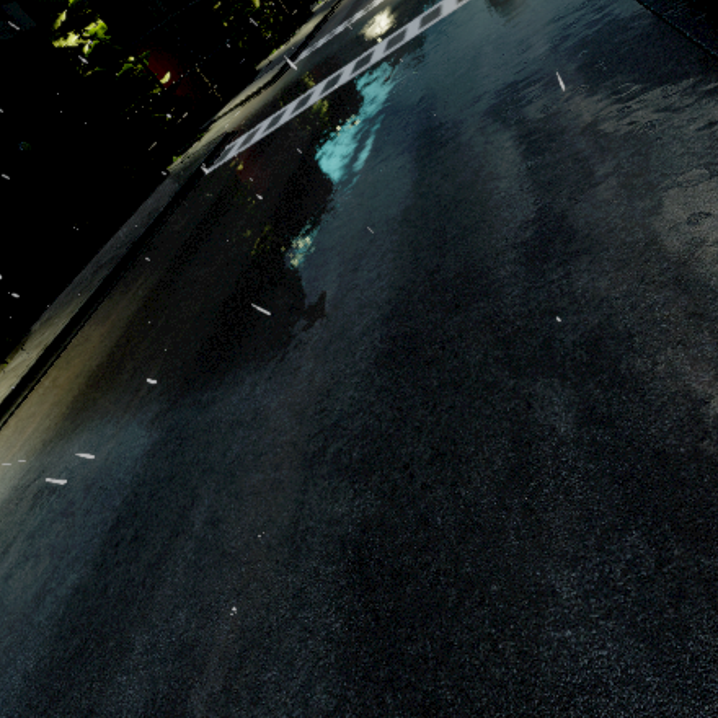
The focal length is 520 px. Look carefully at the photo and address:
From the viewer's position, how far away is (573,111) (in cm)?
668

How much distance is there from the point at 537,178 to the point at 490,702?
5.33 metres

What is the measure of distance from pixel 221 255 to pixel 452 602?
9.82 m

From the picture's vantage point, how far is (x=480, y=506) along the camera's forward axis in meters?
3.68

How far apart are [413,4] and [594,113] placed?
18815 mm

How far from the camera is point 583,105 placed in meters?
6.64

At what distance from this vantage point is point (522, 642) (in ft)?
9.77

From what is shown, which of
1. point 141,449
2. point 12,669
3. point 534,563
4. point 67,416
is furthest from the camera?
point 67,416

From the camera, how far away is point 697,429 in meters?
3.12

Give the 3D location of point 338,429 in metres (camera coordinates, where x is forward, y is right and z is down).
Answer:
(5.16, -0.19, 0.67)

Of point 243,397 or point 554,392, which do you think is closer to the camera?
point 554,392

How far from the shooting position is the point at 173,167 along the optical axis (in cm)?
2627

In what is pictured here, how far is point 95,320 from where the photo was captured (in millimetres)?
14212

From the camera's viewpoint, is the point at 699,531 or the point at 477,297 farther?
the point at 477,297

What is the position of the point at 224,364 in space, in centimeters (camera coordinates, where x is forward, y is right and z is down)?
(769, -193, 6)

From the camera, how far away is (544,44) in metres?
8.98

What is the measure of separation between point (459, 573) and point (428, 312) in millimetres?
2841

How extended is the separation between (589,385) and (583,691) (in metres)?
1.92

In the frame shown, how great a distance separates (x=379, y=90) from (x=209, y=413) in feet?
35.7

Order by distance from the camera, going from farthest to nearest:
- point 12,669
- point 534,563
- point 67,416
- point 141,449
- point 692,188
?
point 67,416, point 141,449, point 12,669, point 692,188, point 534,563

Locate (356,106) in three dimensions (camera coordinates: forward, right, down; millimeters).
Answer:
(14017, -57, -7009)

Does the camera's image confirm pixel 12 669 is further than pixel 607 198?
Yes

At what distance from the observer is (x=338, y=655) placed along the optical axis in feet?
11.9
